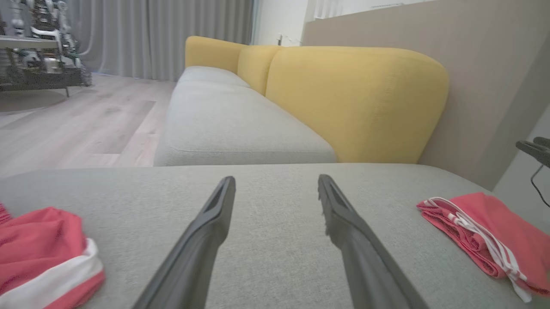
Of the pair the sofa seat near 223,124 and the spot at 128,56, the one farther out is the spot at 128,56.
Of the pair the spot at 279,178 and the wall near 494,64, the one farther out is the wall near 494,64.
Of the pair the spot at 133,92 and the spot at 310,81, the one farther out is the spot at 133,92.
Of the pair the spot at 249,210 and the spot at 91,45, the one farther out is the spot at 91,45.
